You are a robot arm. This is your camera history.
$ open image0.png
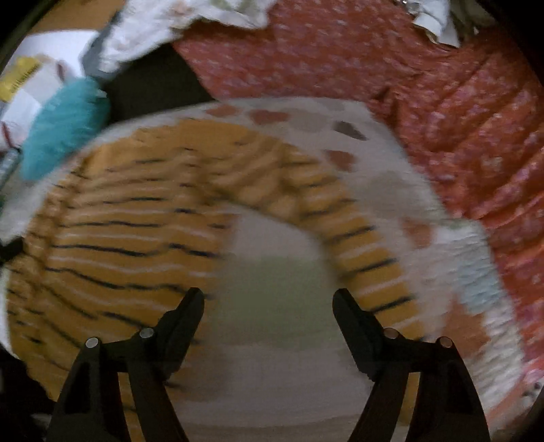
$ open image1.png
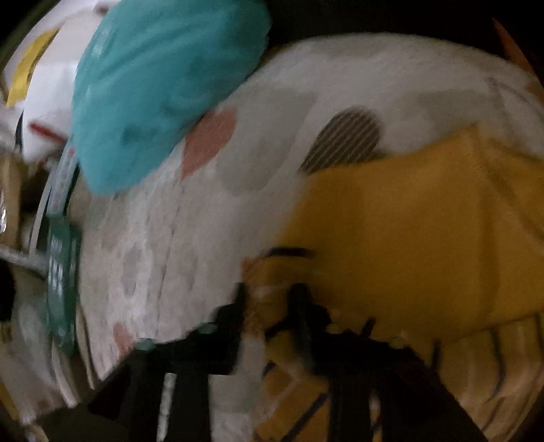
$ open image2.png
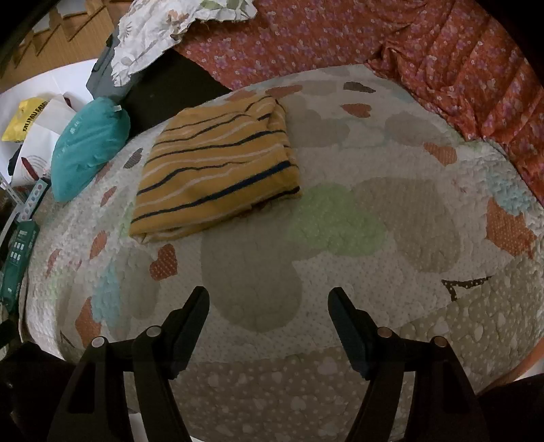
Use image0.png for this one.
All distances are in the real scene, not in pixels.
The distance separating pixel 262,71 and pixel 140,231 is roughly 46.7 centimetres.
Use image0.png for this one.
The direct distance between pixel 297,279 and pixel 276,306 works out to 3.5 centimetres.
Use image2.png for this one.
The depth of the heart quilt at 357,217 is 18.4 centimetres.
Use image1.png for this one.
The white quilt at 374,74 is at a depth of 12.3 centimetres.
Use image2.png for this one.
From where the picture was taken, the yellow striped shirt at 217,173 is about 18.7 centimetres away.
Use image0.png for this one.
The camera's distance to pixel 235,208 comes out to 25.2 centimetres.
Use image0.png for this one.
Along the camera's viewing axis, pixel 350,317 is 8.8 centimetres out.
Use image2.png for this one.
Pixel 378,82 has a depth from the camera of 35.5 centimetres.
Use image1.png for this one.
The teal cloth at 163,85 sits 15.3 centimetres from the camera.
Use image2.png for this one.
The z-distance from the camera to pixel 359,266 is 15.7 centimetres.
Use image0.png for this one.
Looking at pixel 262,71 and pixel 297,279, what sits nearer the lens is pixel 297,279.
